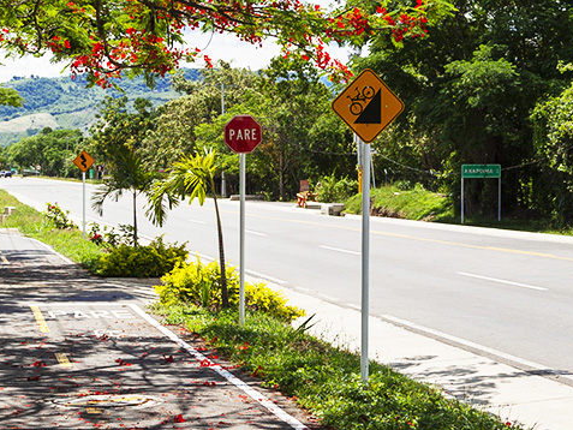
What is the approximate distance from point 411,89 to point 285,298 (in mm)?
24757

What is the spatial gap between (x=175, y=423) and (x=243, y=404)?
82 cm

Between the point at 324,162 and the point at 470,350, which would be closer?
the point at 470,350

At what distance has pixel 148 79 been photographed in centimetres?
1343

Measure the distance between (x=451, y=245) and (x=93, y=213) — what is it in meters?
25.7

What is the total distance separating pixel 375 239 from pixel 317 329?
15.9m

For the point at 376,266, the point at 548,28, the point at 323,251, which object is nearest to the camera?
the point at 376,266

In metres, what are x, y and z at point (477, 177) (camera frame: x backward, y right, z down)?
(-37.10, 7.39, -1.47)

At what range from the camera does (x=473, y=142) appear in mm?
35914

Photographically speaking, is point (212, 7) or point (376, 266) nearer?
point (212, 7)

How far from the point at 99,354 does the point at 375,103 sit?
14.3 ft

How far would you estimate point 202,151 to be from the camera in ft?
45.8

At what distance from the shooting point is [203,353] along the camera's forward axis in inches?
419

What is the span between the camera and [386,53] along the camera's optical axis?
34.8 metres

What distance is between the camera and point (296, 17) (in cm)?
1137

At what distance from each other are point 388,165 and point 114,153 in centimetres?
3848

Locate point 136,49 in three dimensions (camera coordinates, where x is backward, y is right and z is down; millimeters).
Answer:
(-13229, -1961, -2188)

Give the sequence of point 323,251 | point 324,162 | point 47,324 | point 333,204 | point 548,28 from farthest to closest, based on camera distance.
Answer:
point 324,162
point 333,204
point 548,28
point 323,251
point 47,324

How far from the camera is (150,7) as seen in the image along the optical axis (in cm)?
1125

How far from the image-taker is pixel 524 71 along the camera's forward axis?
1301 inches

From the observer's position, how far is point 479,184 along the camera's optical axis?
39.8 meters

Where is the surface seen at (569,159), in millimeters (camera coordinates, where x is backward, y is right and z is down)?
(-31086, 9285, -1837)
